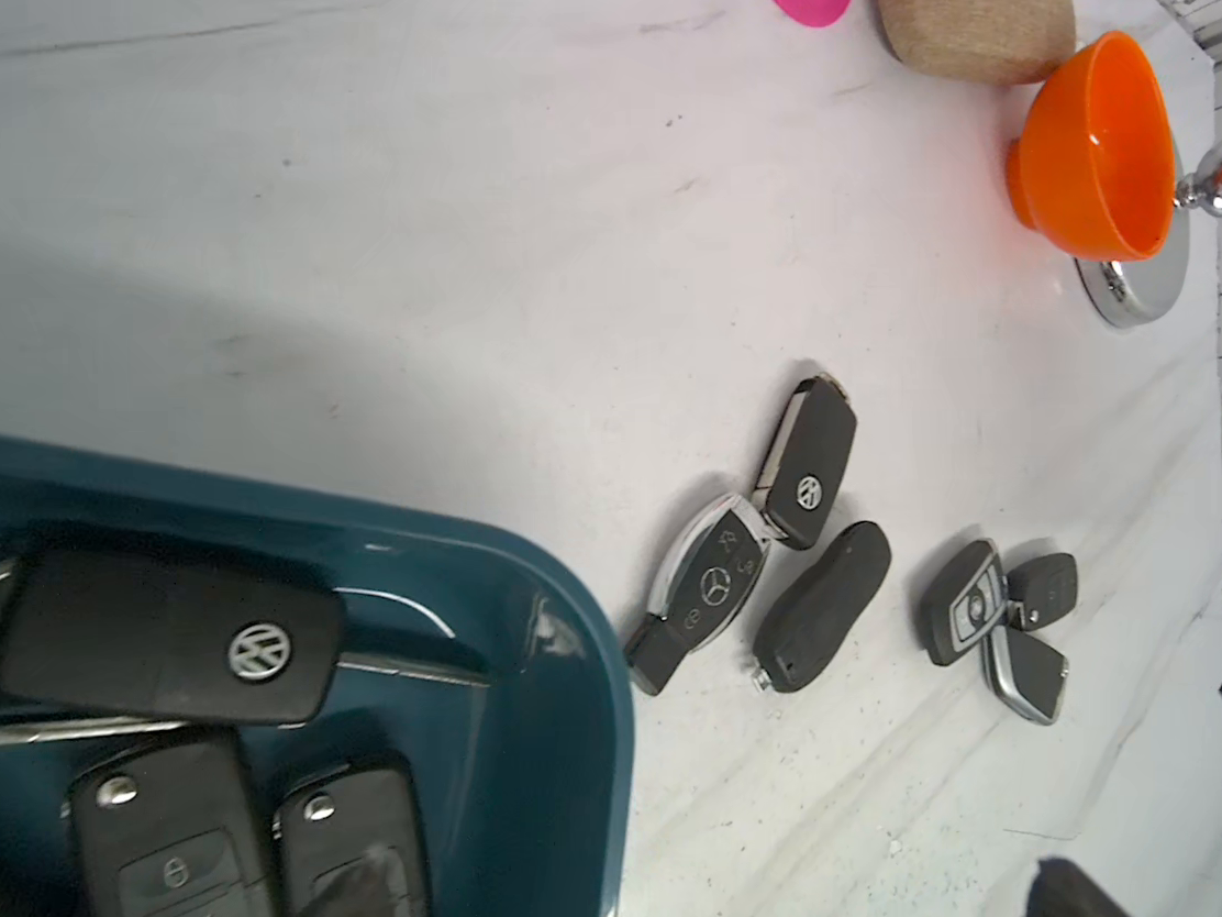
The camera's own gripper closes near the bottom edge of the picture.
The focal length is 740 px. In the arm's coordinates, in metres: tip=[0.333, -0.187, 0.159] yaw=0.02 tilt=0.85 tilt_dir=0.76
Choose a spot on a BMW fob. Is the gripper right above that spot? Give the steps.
BMW fob: at (965, 604)
Going straight down, the gripper lands at: (370, 701)
Gap right in the picture: about 0.266 m
Gap up in the picture: about 0.008 m
Picture right, in the arm's axes = (cos(yaw), sin(yaw)) = (cos(0.02), sin(0.02)) = (1.000, 0.020)
Picture up, in the arm's axes = (-sin(yaw), cos(yaw)) = (-0.020, 1.000)
Move = gap right * picture right + gap up * picture up = 0.266 * (1.000, 0.020) + 0.008 * (-0.020, 1.000) = (0.266, 0.013) m
Target = tip + move = (0.333, -0.187) + (0.266, 0.013) = (0.599, -0.174) m
Distance to move = sqrt(0.266^2 + 0.013^2) = 0.266 m
Lined up (within 0.02 m)? 0.266 >= 0.02, so no
